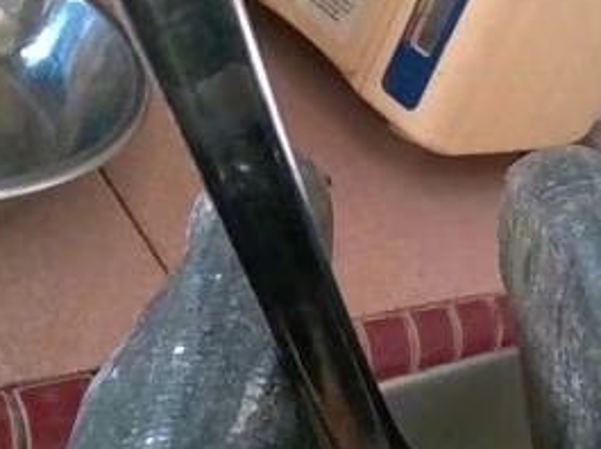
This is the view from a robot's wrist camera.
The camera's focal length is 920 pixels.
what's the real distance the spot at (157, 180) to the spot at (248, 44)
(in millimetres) 221 mm.
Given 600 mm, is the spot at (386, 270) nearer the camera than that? Yes.
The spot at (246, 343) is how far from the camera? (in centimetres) 6.6 cm.
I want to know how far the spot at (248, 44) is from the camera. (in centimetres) 6.1 cm.
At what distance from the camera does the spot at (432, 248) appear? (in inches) 12.0 in.
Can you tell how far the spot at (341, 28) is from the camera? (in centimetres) 32.5 cm.
